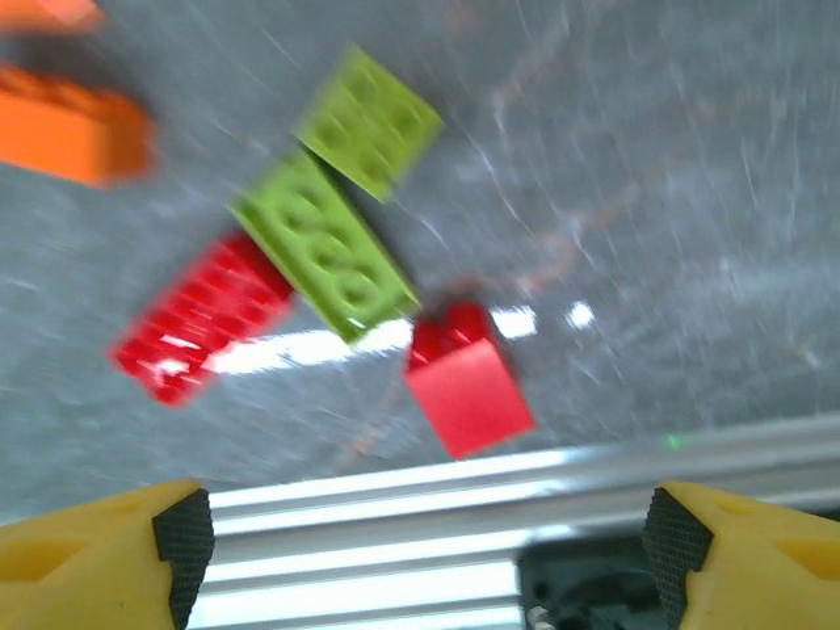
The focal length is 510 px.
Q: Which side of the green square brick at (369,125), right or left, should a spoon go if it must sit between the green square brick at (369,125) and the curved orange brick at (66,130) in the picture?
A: left
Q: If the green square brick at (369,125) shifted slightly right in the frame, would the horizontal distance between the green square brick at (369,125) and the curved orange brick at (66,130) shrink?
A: no
